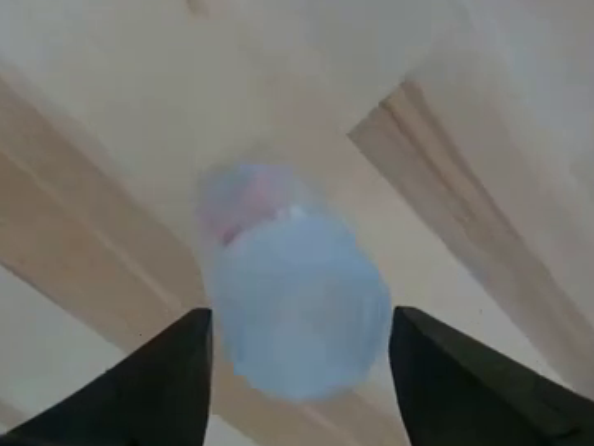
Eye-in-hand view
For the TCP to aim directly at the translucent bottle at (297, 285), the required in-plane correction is 0.1cm to the left and 0.8cm up.
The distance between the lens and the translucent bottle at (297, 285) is 10.9cm.
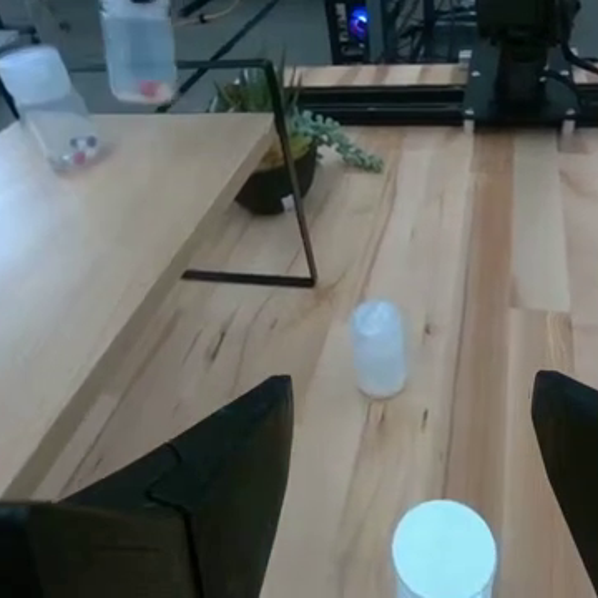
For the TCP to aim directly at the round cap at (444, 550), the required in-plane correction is 2.1cm to the right and 10.0cm down.
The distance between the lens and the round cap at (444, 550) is 20.2cm.
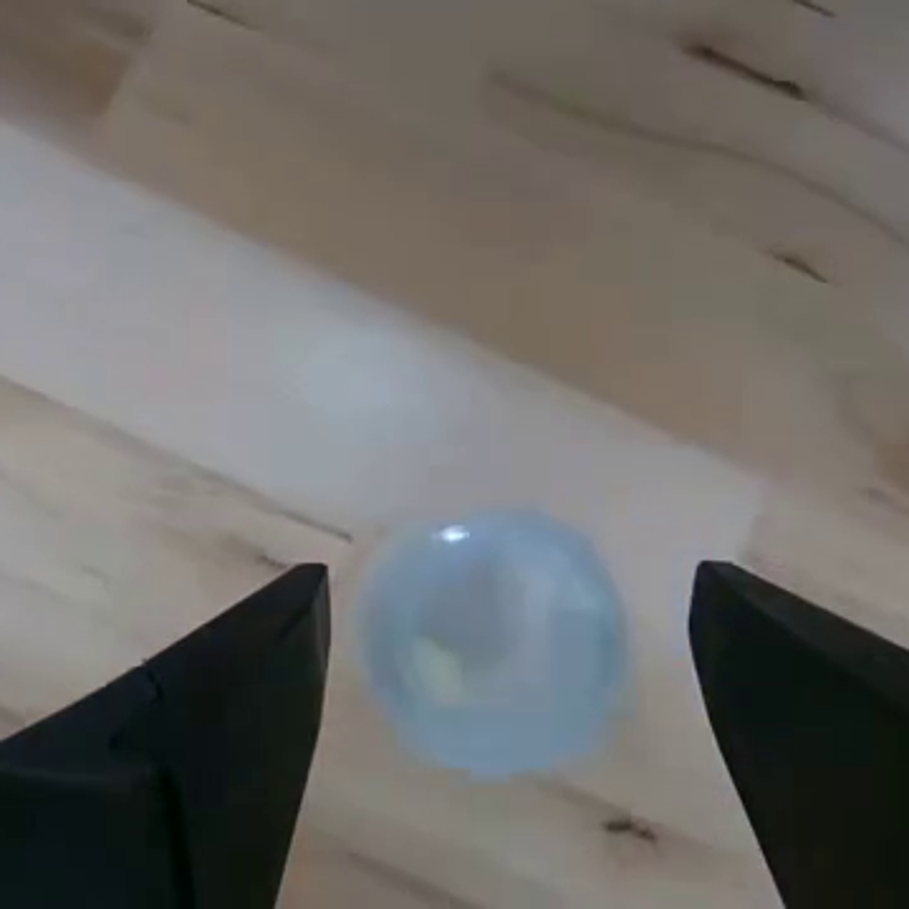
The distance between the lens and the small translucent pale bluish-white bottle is 15.8cm.
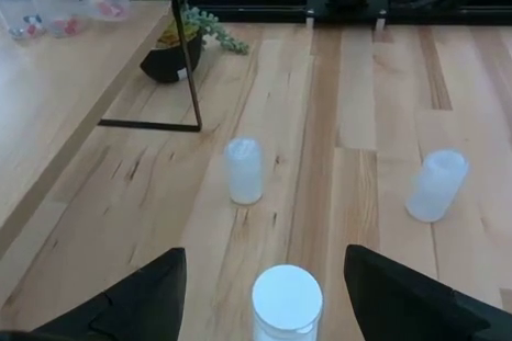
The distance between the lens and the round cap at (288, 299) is 19.7cm.
